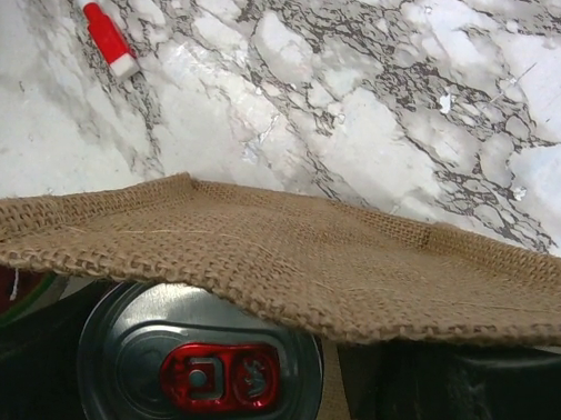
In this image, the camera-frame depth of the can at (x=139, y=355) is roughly 0.095 meters.
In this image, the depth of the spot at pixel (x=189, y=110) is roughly 0.224 meters.
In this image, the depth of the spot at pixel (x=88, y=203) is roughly 0.115 meters.
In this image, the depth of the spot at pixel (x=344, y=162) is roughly 0.219 meters.
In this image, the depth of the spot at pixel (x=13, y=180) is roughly 0.232 meters.
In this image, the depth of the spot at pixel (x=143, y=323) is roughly 0.096 meters.
